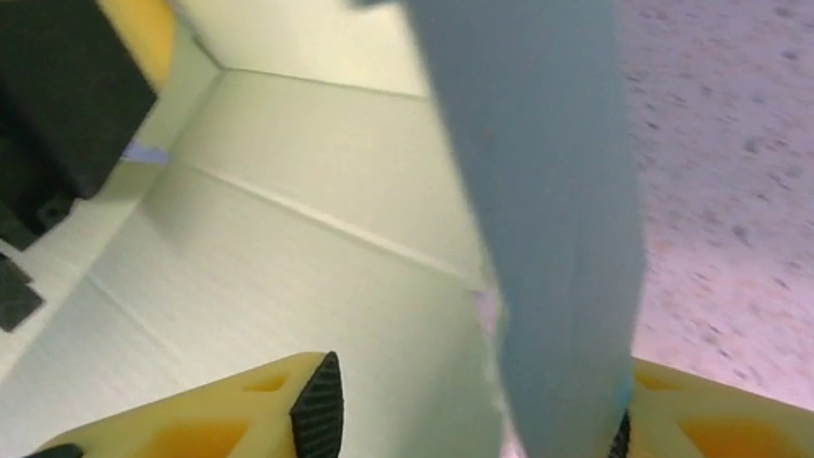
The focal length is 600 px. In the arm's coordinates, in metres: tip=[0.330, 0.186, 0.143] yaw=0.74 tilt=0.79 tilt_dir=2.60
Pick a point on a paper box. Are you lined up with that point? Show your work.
Paper box: pixel (321, 128)
Where the gripper would land if lowered straight down: (562, 357)
Offset right in the picture: about -0.064 m
Offset up in the picture: about 0.072 m
Picture right, in the arm's axes = (cos(yaw), sin(yaw)) = (cos(0.74), sin(0.74)) = (0.738, 0.674)
Picture up, in the arm's axes = (-sin(yaw), cos(yaw)) = (-0.674, 0.738)
Move = offset right * picture right + offset up * picture up = -0.064 * (0.738, 0.674) + 0.072 * (-0.674, 0.738) = (-0.096, 0.010) m
Goal = tip + move = (0.330, 0.186) + (-0.096, 0.010) = (0.234, 0.196) m
Length of the move = sqrt((-0.096)^2 + 0.010^2) = 0.097 m
Lined up (within 0.02 m)? 0.097 >= 0.02, so no
